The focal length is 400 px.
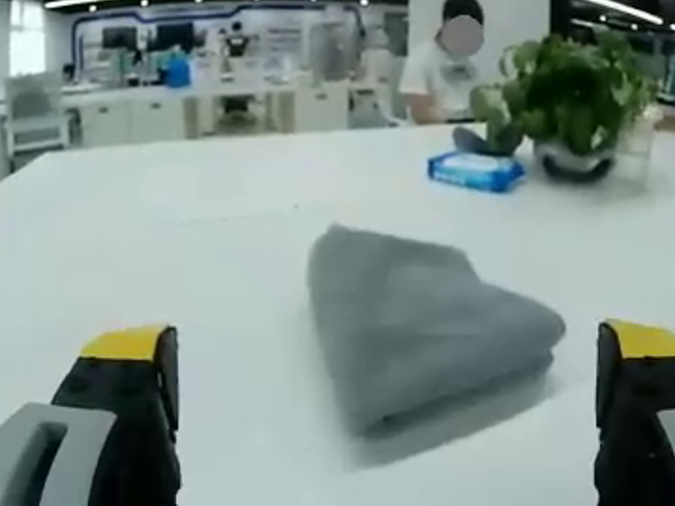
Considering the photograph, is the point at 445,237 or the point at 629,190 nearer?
the point at 445,237

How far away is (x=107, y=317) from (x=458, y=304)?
1.056 feet

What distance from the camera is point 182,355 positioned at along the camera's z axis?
31.1cm

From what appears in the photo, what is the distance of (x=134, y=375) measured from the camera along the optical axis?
8.3 cm

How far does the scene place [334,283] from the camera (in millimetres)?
310

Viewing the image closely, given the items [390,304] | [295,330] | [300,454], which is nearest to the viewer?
[300,454]

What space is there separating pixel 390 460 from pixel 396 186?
0.54 metres

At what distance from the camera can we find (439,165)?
0.72 m

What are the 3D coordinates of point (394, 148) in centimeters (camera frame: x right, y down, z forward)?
(14.2, -25.8, 96.1)

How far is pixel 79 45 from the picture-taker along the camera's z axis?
450.1 cm

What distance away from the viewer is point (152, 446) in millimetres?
67

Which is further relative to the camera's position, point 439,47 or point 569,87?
point 439,47

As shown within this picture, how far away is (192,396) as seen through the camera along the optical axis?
271 millimetres

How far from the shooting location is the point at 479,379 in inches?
9.62

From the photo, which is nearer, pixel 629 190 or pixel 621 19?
pixel 629 190

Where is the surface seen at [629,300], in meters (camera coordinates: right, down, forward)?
(0.298, 0.068, 0.335)

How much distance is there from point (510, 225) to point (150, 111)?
2.53 meters

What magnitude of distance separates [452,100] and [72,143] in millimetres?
2522

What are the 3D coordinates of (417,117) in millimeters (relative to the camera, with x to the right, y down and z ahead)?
(411, -699, 1948)

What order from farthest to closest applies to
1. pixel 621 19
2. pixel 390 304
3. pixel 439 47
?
pixel 621 19
pixel 439 47
pixel 390 304

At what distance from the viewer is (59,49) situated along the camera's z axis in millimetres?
4323

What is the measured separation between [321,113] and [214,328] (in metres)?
2.69

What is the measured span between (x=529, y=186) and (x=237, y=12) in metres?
5.59
